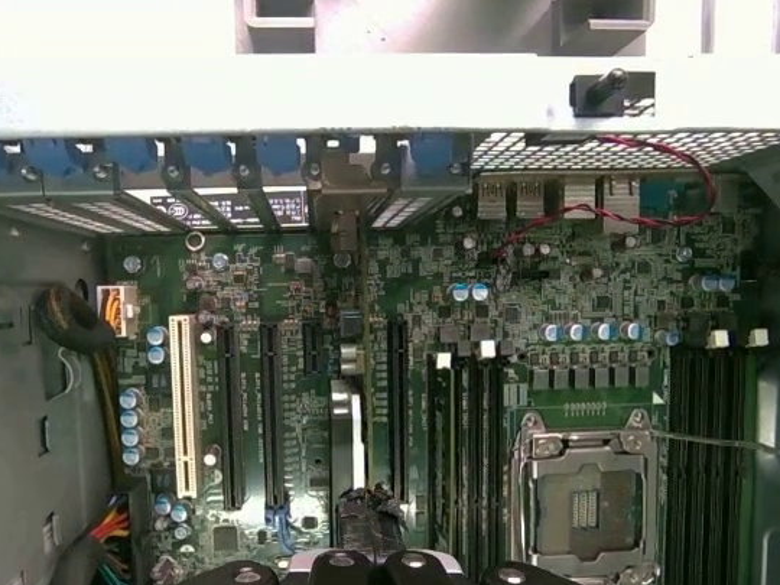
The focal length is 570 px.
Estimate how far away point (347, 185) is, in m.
0.167
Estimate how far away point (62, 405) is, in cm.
23.3
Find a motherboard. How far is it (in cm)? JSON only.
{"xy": [451, 370], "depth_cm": 25.4}
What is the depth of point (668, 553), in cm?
29.2
